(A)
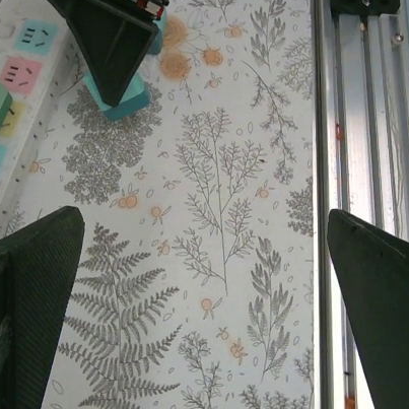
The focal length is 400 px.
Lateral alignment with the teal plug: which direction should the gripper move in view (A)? Left.
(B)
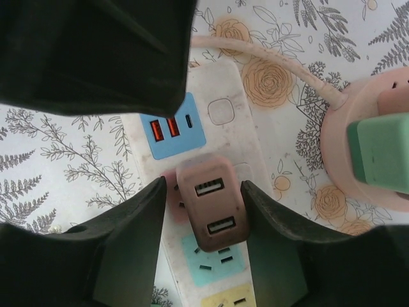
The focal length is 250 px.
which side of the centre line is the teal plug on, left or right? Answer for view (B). Right.
